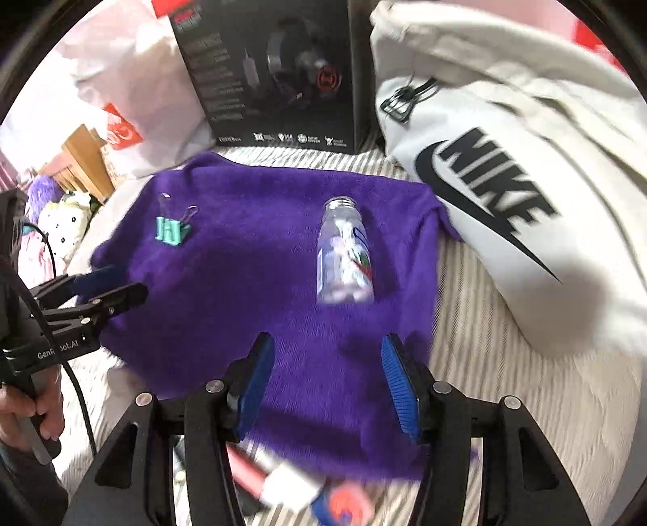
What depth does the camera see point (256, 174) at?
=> It's roughly 213 mm from the lens.
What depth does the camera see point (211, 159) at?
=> It's roughly 234 mm from the lens.
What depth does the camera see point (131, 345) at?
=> It's roughly 173 mm from the lens.
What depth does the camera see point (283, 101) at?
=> It's roughly 221 mm from the lens.
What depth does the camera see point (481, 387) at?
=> It's roughly 142 mm from the lens.
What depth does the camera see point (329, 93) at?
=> It's roughly 200 mm from the lens.
